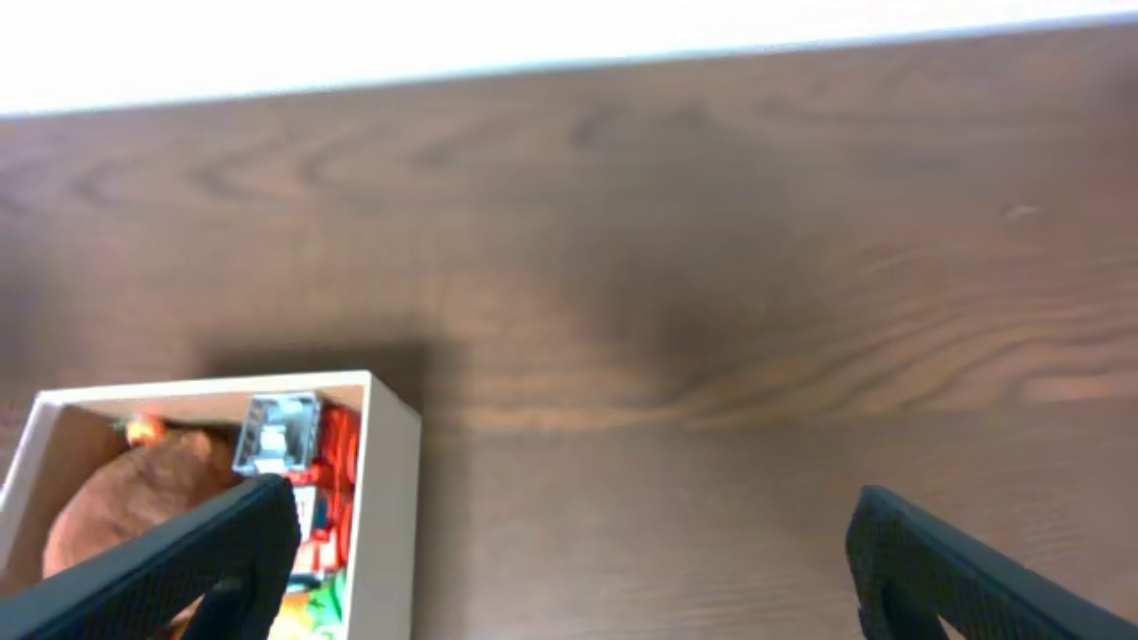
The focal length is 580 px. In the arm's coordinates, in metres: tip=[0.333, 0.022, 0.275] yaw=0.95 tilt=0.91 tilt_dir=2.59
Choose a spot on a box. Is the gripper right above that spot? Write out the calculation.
Box: at (388, 507)
Where the gripper would land: (605, 590)
Offset right in the picture ≈ -0.116 m
Offset up in the picture ≈ 0.039 m
Picture right, in the arm's axes = (cos(yaw), sin(yaw)) = (cos(0.95), sin(0.95)) = (0.582, 0.813)
Picture up, in the arm's axes = (-sin(yaw), cos(yaw)) = (-0.813, 0.582)
Move = offset right × picture right + offset up × picture up = -0.116 × (0.582, 0.813) + 0.039 × (-0.813, 0.582) = (-0.099, -0.072) m
Goal = tip + move = (0.333, 0.022) + (-0.099, -0.072) = (0.234, -0.050) m
Distance to move = √((-0.099)² + (-0.072)²) = 0.122 m
Lined up (within 0.02 m)? 0.122 ≥ 0.02, so no
